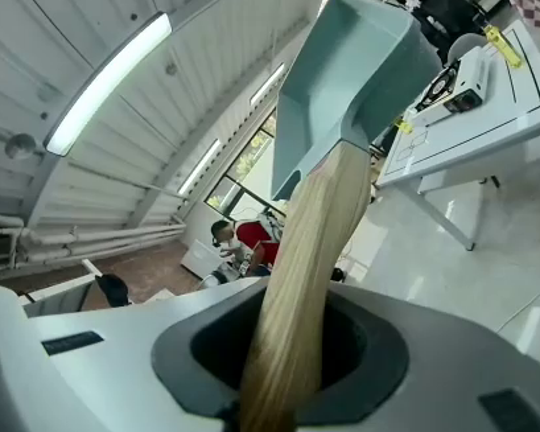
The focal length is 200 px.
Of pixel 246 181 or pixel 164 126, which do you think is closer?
pixel 164 126

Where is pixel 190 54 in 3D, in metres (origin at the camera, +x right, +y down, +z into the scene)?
(-0.981, -1.847, 1.821)

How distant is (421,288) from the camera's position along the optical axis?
118.6cm

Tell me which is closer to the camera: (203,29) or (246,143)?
(203,29)

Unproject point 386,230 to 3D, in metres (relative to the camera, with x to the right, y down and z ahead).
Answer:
(1.224, 0.187, 1.952)

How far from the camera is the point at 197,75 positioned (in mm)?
2215

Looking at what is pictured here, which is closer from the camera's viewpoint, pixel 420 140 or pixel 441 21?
pixel 420 140

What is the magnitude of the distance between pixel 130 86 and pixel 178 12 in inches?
33.24

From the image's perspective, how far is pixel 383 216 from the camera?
2124mm

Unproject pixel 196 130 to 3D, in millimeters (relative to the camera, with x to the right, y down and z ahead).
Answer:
(-1298, -1438, 3146)

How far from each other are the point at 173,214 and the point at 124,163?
260.5 centimetres

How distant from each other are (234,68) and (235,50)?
0.351 meters

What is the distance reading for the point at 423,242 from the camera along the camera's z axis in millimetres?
1394

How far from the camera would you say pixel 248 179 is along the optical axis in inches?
183.19

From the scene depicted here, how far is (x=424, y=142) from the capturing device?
0.665 metres

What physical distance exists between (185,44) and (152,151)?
150.3 cm

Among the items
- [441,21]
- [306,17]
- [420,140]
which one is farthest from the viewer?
[306,17]

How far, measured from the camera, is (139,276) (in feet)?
8.496

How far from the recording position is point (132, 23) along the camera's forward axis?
0.978m

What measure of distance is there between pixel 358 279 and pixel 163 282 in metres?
2.707

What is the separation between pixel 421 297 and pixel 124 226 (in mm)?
3960

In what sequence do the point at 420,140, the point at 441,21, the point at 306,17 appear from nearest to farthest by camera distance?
1. the point at 420,140
2. the point at 441,21
3. the point at 306,17

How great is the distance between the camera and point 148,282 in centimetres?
262.9
